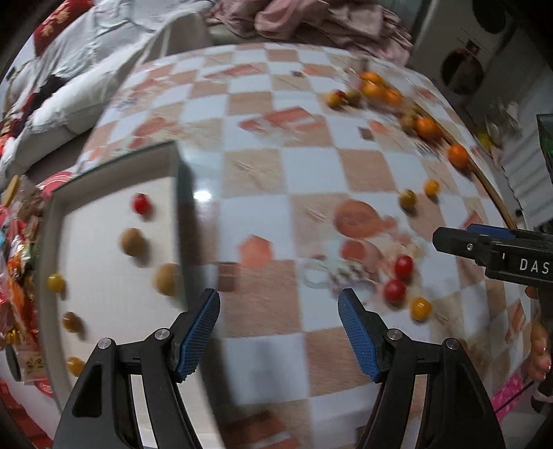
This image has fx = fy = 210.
Estimate depth: the spot at pixel [316, 373].
=> about 15.1 cm
Say how far the spot at pixel [392, 153] is from the spot at pixel [316, 373].
=> about 27.1 cm
Estimate depth: the spot at pixel [240, 387].
=> about 14.3 cm
Calculate the distance from the spot at pixel [245, 134] to the spot at pixel [258, 224].
=> about 11.9 cm
